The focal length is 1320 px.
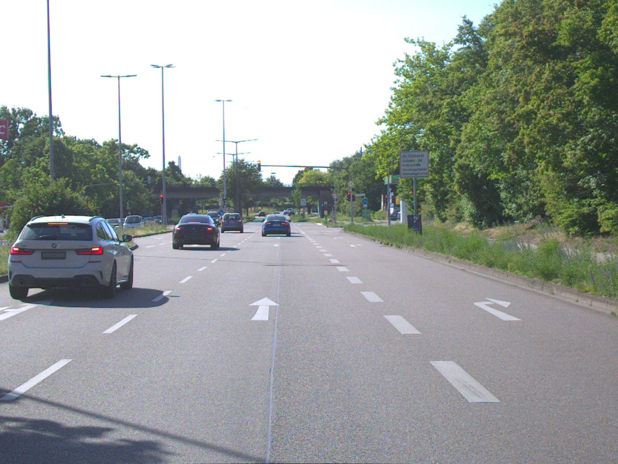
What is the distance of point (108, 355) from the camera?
1420 centimetres

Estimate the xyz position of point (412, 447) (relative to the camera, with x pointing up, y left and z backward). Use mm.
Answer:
(-1412, -685, -8743)

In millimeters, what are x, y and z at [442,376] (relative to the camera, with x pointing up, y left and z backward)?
(-1360, -1263, -12561)

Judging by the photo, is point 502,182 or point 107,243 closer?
point 107,243

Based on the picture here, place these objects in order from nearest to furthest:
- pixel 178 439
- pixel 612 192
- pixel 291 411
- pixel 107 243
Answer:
pixel 178 439 → pixel 291 411 → pixel 107 243 → pixel 612 192

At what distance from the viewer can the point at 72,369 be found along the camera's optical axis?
13.0 meters

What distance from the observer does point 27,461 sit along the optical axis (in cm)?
821

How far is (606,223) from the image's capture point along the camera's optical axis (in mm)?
43564

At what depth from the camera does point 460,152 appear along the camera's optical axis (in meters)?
69.8

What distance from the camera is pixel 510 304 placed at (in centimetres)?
2214

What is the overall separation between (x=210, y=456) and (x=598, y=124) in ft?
125

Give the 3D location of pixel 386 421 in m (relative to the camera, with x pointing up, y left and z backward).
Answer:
(-1.41, -0.58, -9.92)

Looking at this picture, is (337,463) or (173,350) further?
(173,350)

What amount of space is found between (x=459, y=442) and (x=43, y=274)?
1393cm

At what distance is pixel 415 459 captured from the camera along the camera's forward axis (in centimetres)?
829

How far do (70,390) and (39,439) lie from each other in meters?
2.49

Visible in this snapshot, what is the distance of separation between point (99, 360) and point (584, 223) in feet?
106

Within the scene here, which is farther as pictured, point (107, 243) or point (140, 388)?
point (107, 243)

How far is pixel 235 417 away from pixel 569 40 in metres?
30.9

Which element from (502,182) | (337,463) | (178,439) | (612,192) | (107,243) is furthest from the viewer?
(502,182)

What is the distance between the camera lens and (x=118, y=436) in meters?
9.14

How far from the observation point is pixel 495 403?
1074cm

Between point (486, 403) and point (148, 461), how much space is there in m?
3.57
